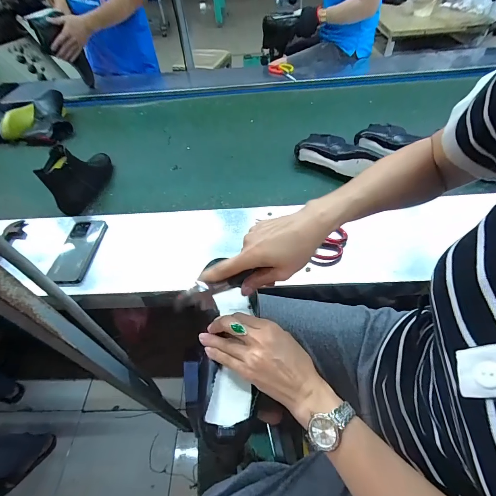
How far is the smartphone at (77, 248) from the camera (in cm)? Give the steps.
Edge pixels: (96, 220), (60, 284)
Actual span across the line of sight ≈ 16.9 cm
Span in the image = √((96 - 60)² + (284 - 220)²) = 73 px
Focal length ≈ 280 px
Depth = focal length × actual span / span in the image = 280 × 16.9 / 73 = 64.8 cm
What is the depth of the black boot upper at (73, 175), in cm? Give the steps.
Edge pixels: (107, 155), (61, 212)
Actual span across the line of sight ≈ 20.5 cm
Span in the image = √((107 - 61)² + (212 - 155)²) = 73 px
Depth = focal length × actual span / span in the image = 280 × 20.5 / 73 = 78.6 cm
